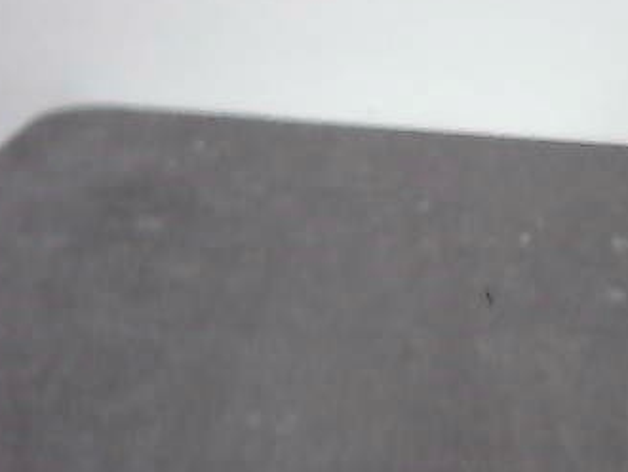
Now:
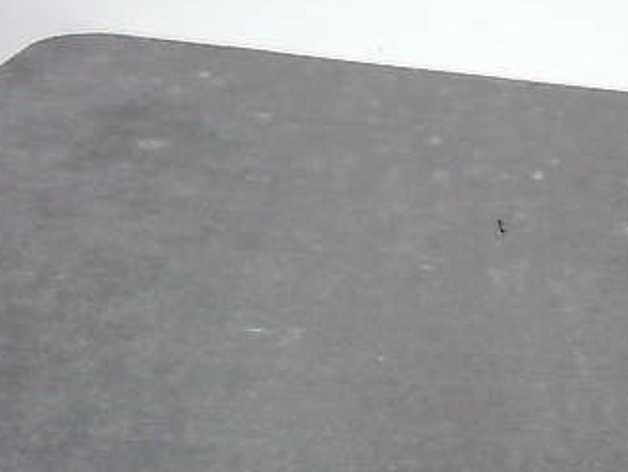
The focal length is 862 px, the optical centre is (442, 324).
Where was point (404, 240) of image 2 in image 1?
[395, 315]
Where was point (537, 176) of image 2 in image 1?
[524, 239]
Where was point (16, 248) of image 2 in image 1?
[21, 341]
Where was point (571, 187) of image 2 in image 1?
[557, 250]
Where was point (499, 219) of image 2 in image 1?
[487, 288]
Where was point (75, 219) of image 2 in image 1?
[77, 308]
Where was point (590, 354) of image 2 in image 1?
[575, 429]
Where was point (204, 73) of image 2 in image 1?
[199, 143]
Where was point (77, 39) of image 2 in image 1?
[75, 112]
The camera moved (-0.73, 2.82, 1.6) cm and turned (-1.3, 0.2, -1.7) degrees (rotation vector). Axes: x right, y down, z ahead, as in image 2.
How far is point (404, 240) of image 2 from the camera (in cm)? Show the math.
In image 1: (395, 315)
Lens distortion: small
Corrected for the turn = (395, 315) rotated by (1.3, -0.2, 1.7) degrees = (393, 294)
Disparity in y = 294 - 240 = 54 px
Pixels from centre = 294 - 324 = -30 px
Depth = (focal length * move down - pixels from centre * move ahead) / disparity = (862 * 2.82 - (-30) * 1.6) / 54 = (2430.84 - (-48)) / 54 = 2478.84 / 54 = 45.9 cm
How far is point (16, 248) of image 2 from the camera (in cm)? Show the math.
In image 1: (21, 341)
Lens distortion: small
Corrected for the turn = (21, 341) rotated by (1.3, -0.2, 1.7) degrees = (17, 309)
Disparity in y = 309 - 248 = 61 px
Pixels from centre = 309 - 324 = -15 px
Depth = (focal length * move down - pixels from centre * move ahead) / disparity = (862 * 2.82 - (-15) * 1.6) / 61 = (2430.84 - (-24)) / 61 = 2454.84 / 61 = 40.2 cm
